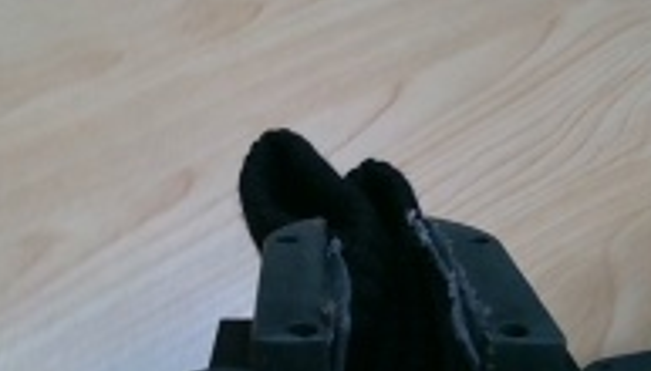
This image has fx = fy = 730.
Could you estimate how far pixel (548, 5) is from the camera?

359 millimetres

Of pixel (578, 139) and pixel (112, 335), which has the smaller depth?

pixel (112, 335)

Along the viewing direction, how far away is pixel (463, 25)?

325 millimetres

